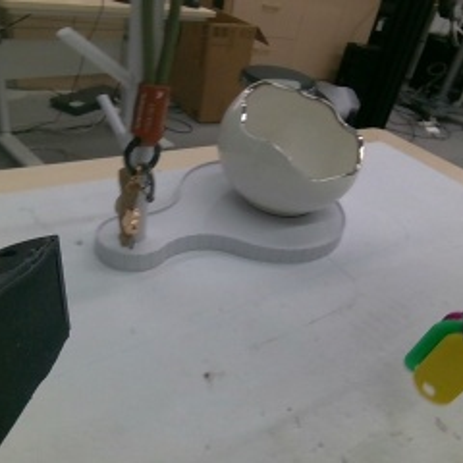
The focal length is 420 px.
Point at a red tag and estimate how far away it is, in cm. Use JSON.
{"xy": [153, 93], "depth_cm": 25.0}
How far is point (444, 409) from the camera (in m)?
0.26
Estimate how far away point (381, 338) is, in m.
0.30
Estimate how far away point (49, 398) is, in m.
0.23
